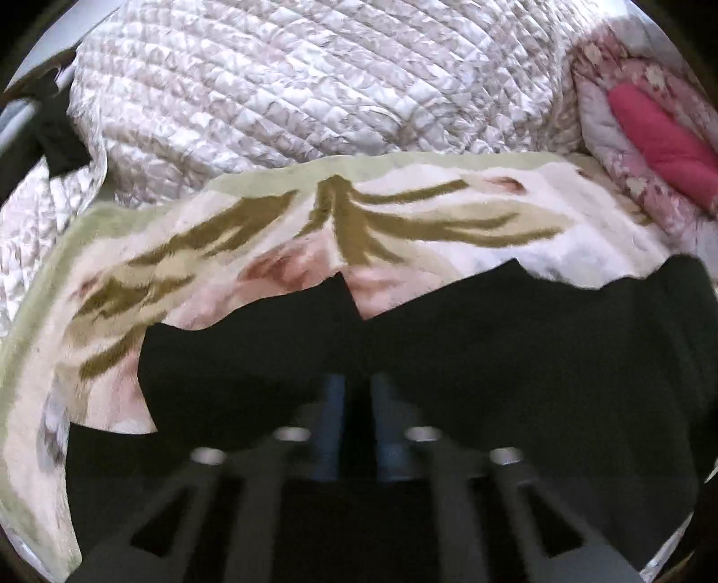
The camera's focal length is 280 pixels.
more remote of the surface at (245,221) and the surface at (365,142) ... The surface at (365,142)
the surface at (337,257) distance from lens ... 20.4 cm
the surface at (514,386) z distance from camera ... 11.6 cm
spatial distance the surface at (365,142) to the surface at (237,114) ... 18.3 cm
